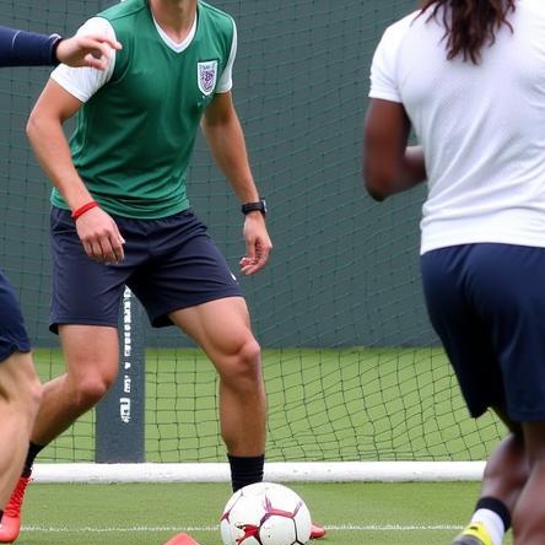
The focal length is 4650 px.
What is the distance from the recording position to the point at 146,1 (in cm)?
1622

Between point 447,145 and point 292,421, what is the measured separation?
51.0ft

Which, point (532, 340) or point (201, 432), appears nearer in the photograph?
point (532, 340)

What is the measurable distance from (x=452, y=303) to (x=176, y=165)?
17.2ft

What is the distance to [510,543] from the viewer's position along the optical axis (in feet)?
54.6

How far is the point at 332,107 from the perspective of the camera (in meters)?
32.1

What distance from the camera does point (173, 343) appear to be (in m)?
31.5

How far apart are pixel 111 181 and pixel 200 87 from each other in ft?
1.48

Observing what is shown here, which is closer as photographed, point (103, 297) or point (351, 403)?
point (103, 297)

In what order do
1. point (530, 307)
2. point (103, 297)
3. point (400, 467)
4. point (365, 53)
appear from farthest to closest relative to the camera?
1. point (365, 53)
2. point (400, 467)
3. point (103, 297)
4. point (530, 307)

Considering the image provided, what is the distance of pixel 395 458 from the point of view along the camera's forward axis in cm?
2402

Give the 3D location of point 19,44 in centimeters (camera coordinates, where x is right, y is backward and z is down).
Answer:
(-71, -1296, -63)

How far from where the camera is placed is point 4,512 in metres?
15.9

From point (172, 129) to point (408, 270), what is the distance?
51.7ft

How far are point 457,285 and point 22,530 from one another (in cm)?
706

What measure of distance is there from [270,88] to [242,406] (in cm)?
1565

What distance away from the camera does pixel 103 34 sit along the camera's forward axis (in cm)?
1287

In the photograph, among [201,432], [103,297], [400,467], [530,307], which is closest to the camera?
[530,307]

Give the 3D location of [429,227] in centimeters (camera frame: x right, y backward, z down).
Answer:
(38, -1131, -11)

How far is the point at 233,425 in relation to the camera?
16.6m

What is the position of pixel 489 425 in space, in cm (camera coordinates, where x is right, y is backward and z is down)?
(123, -2639, 87)

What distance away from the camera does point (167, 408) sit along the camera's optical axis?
27525mm
